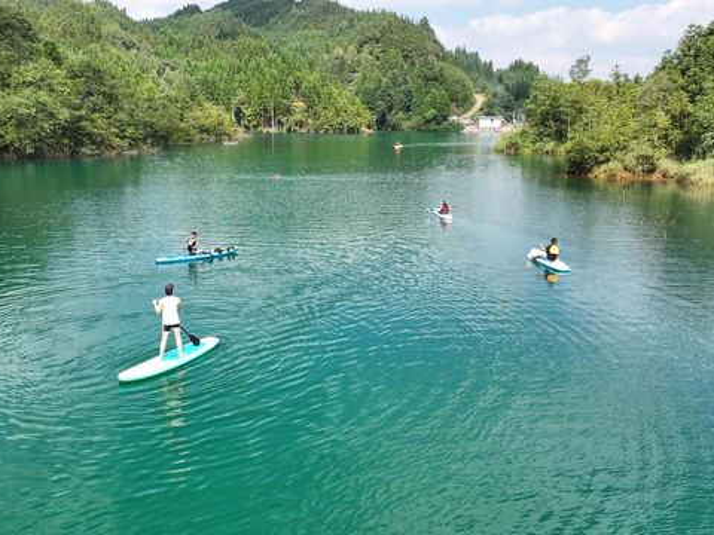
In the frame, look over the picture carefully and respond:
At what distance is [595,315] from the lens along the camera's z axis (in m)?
30.2

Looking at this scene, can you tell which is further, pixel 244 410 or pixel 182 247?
pixel 182 247

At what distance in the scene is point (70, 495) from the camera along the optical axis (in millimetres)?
15955

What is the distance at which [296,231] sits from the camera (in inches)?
1887

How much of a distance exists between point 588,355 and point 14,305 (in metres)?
24.7

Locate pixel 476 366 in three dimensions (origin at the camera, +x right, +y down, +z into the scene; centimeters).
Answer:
(438, 362, 2424)

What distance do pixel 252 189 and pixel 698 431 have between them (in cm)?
5775

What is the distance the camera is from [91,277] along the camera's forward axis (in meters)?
34.2

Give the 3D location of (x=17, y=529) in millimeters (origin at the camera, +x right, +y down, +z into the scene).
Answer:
(-7721, 5963, 14642)

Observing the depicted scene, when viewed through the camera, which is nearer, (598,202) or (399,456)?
(399,456)

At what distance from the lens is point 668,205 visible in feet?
202

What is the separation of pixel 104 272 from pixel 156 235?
11077 millimetres

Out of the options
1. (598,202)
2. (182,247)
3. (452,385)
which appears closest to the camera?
(452,385)

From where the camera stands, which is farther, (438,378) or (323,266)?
(323,266)

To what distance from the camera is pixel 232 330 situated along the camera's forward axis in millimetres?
26769

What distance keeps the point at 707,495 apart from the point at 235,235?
35.1m

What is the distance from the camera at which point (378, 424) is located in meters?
19.9

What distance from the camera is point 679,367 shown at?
971 inches

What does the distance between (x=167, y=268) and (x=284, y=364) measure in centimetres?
1554

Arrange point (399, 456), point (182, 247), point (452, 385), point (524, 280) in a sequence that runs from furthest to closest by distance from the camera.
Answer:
point (182, 247) → point (524, 280) → point (452, 385) → point (399, 456)

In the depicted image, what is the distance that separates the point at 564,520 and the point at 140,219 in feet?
144

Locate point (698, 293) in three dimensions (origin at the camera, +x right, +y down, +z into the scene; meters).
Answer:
(17.33, 1.32, 34.03)

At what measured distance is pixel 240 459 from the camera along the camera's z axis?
1779 centimetres
